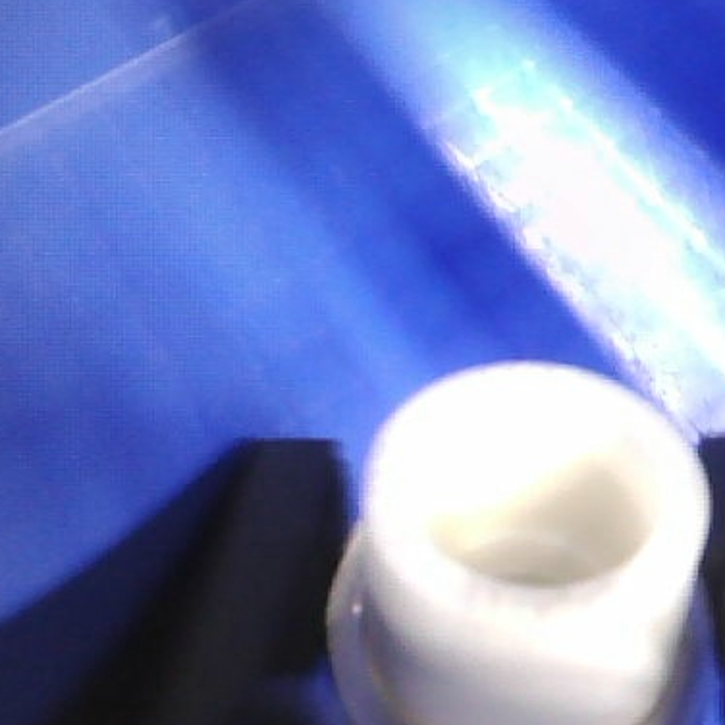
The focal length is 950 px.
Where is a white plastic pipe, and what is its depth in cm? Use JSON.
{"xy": [519, 565], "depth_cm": 10.9}
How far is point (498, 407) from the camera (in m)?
0.111
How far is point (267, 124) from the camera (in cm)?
35.9
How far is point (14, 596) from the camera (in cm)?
26.8
